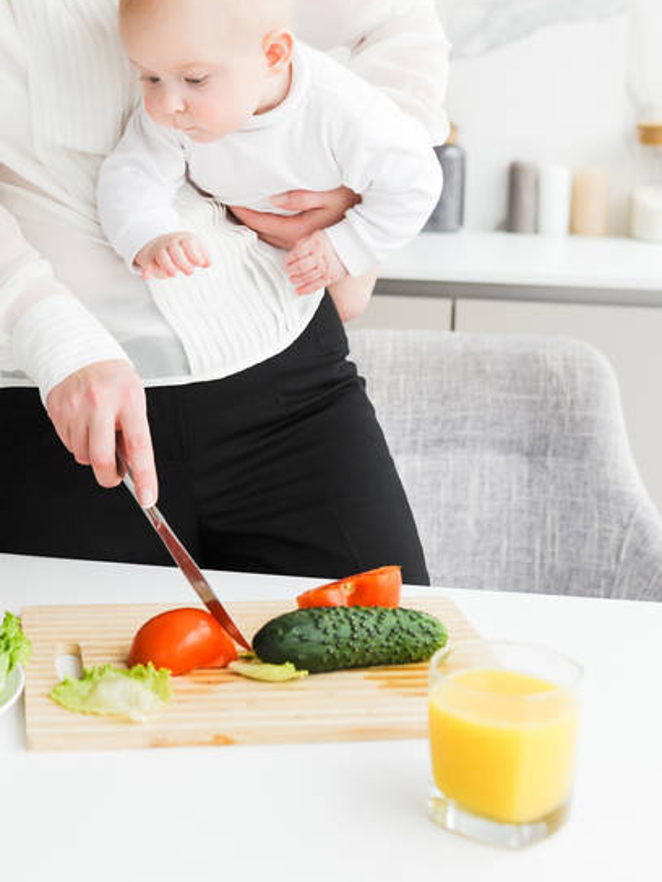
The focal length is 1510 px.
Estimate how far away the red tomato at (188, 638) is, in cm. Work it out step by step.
Edge pixels: (127, 663), (233, 643)
Physical span ≈ 8.2 cm
Apparent span = √((233 − 127)² + (663 − 643)²) = 108 px
Depth = focal length × physical span ÷ apparent span = 1510 × 8.2 ÷ 108 = 114.6 cm
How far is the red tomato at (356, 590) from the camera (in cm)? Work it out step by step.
Edge pixels: (298, 596), (401, 596)
Physical span ≈ 8.4 cm
Apparent span = 401 − 298 = 103 px
Depth = focal length × physical span ÷ apparent span = 1510 × 8.4 ÷ 103 = 123.1 cm
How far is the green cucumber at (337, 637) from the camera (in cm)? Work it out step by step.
Edge pixels: (251, 643), (447, 638)
Physical span ≈ 14.7 cm
Apparent span = √((447 − 251)² + (643 − 638)²) = 196 px
Depth = focal length × physical span ÷ apparent span = 1510 × 14.7 ÷ 196 = 113.2 cm
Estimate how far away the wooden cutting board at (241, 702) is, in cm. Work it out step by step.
Edge pixels: (31, 651), (479, 636)
Physical span ≈ 32.1 cm
Apparent span = √((479 − 31)² + (651 − 636)²) = 448 px
Depth = focal length × physical span ÷ apparent span = 1510 × 32.1 ÷ 448 = 108.2 cm
